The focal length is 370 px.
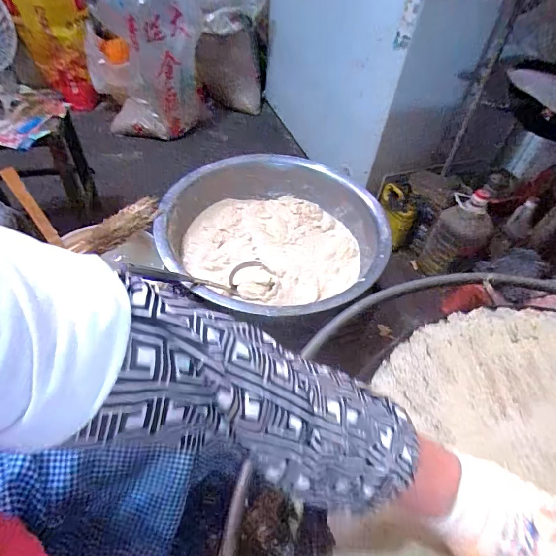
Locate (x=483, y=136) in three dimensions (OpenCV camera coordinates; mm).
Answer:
(650, -446, 1151)

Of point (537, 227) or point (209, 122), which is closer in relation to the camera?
point (537, 227)

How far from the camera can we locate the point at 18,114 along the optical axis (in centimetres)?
102.3

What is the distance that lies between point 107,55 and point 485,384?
6.983 ft

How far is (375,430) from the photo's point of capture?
0.280m

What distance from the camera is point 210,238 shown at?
0.940 m

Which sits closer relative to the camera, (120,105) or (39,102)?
(39,102)

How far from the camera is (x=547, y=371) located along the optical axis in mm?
479

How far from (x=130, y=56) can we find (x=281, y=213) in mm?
1312

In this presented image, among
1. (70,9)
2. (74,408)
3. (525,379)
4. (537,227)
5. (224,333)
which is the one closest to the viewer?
(74,408)

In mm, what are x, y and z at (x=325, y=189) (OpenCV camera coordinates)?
(134, -251, 1038)

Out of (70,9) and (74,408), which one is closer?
(74,408)

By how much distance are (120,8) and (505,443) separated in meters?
2.062

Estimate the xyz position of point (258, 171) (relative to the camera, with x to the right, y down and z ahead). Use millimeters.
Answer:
(-55, -310, 1063)

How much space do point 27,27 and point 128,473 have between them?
2364 millimetres

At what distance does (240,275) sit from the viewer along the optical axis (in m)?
0.855

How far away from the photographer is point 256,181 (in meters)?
1.093

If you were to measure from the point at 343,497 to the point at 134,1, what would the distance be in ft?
6.246

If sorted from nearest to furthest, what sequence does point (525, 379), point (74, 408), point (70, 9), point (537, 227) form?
point (74, 408), point (525, 379), point (537, 227), point (70, 9)

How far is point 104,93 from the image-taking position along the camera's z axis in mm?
1848

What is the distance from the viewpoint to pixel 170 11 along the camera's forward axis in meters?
1.574

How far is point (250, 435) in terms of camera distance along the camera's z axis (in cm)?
23.2

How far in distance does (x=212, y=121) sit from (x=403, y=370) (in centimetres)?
177.4
